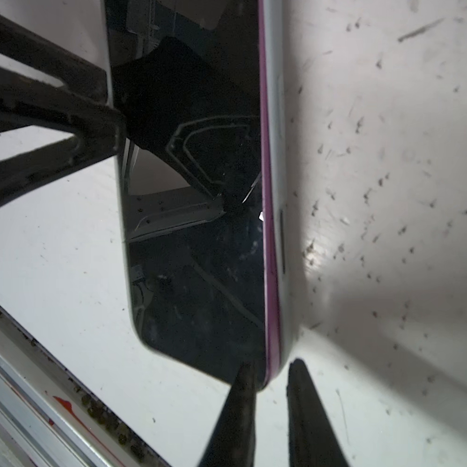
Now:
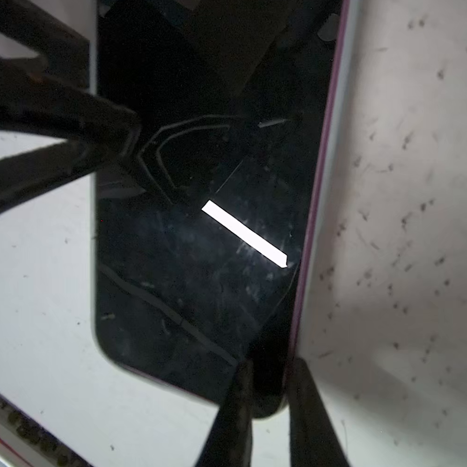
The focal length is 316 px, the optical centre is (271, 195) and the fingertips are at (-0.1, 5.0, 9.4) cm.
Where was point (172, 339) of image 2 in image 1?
[183, 322]
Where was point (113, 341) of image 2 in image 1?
[144, 328]
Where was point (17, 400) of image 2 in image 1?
[86, 383]
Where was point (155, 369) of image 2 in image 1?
[175, 351]
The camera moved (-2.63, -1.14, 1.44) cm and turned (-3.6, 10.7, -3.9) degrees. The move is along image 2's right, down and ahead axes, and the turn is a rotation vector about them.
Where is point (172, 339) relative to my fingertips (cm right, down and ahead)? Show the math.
Match in image 1: (183, 322)
Lens distortion: small
Corrected for the turn = (183, 322) rotated by (3.6, -10.7, 3.9) degrees = (110, 299)
Disparity in x = 110 - 172 = -62 px
Pixels from centre = 110 - 271 = -161 px
Depth = (focal length * move right - pixels from centre * move ahead) / disparity = (316 * (-2.63) - (-161) * 1.44) / (-62) = (-831.08 - (-231.84)) / (-62) = -599.24 / (-62) = 9.7 cm
Right of the camera ~ -3.0 cm
Down from the camera ~ 4.1 cm
From the fingertips = (right, down, depth) - fingertips = (-3.0, 4.1, 9.7) - (-0.1, 5.0, 9.4) = (-2.9, -0.9, 0.3) cm
Would closing now pinch that exact spot? maybe
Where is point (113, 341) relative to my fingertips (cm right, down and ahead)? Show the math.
Match in image 1: (144, 328)
Lens distortion: small
Corrected for the turn = (144, 328) rotated by (3.6, -10.7, 3.9) degrees = (64, 306)
Disparity in x = 64 - 113 = -49 px
Pixels from centre = 64 - 271 = -207 px
Depth = (focal length * move right - pixels from centre * move ahead) / disparity = (316 * (-2.63) - (-207) * 1.44) / (-49) = (-831.08 - (-298.08)) / (-49) = -533 / (-49) = 10.9 cm
Right of the camera ~ -5.5 cm
Down from the camera ~ 4.8 cm
From the fingertips = (right, down, depth) - fingertips = (-5.5, 4.8, 10.9) - (-0.1, 5.0, 9.4) = (-5.4, -0.2, 1.5) cm
Would closing now pinch that exact spot? no
